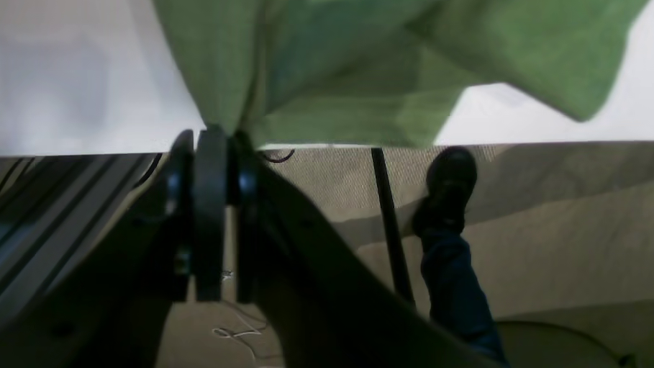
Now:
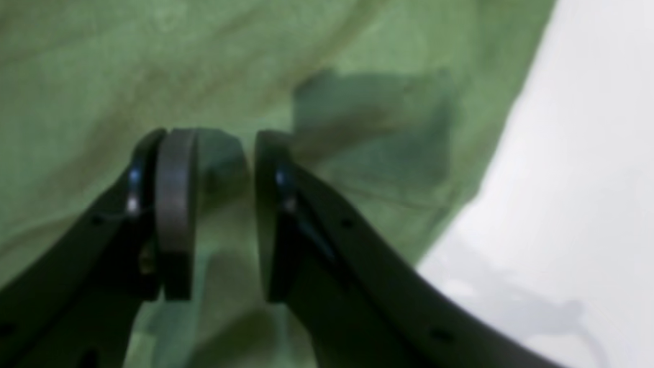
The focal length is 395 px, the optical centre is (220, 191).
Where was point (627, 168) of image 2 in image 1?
out of view
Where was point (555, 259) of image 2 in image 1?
out of view
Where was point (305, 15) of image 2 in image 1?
out of view
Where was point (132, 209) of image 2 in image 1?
on the gripper
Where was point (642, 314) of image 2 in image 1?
out of view
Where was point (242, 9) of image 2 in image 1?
out of view
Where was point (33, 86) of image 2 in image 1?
out of view
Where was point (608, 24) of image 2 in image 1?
out of view
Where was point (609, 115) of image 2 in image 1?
out of view
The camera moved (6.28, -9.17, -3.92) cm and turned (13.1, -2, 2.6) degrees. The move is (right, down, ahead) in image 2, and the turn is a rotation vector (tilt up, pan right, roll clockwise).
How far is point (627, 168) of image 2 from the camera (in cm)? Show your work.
Match in image 1: out of view, so can't triangulate
Depth ≈ 11.5 cm
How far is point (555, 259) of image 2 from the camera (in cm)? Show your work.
Match in image 1: out of view, so can't triangulate
Depth ≈ 13.1 cm
